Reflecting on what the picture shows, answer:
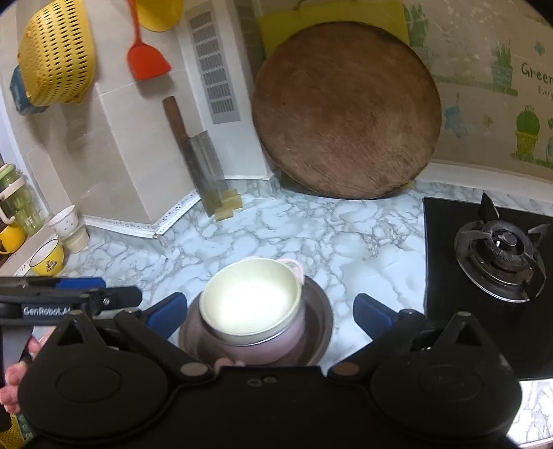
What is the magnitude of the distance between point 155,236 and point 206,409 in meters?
0.500

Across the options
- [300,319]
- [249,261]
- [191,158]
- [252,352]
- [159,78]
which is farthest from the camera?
[191,158]

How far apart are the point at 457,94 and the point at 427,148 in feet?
0.613

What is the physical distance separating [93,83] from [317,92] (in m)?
0.412

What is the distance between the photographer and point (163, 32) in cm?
39.7

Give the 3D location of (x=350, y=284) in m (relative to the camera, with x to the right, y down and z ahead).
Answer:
(0.117, 0.073, 0.369)

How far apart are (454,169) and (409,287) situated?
1.236 feet

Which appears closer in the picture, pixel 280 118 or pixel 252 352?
pixel 252 352

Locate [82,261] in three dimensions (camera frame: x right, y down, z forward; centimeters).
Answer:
(-53.8, 7.4, 58.7)

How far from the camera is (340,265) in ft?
1.331

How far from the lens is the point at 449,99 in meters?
0.414

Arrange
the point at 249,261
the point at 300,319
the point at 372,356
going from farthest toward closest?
the point at 249,261
the point at 300,319
the point at 372,356

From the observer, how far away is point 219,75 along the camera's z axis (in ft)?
1.564

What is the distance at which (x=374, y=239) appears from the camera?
1.433ft

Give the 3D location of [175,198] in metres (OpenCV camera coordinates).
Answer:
(-0.211, -0.083, 0.538)

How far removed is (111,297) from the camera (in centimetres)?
18.0

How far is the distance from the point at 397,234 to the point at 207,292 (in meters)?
0.344

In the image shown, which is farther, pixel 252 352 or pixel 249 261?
pixel 249 261

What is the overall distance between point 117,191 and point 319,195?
455 mm

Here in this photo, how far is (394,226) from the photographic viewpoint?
1.485 ft

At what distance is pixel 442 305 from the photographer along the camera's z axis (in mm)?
288

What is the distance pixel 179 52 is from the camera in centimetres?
45.4
